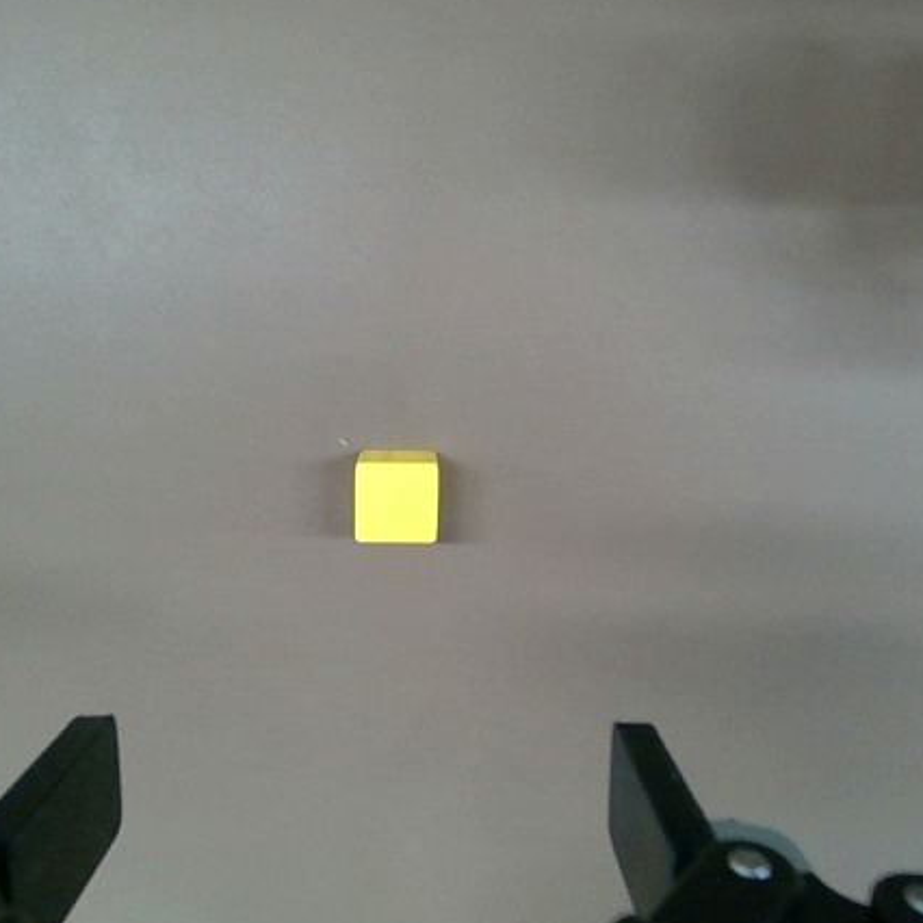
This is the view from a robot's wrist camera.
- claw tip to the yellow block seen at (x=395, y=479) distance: 341 millimeters.
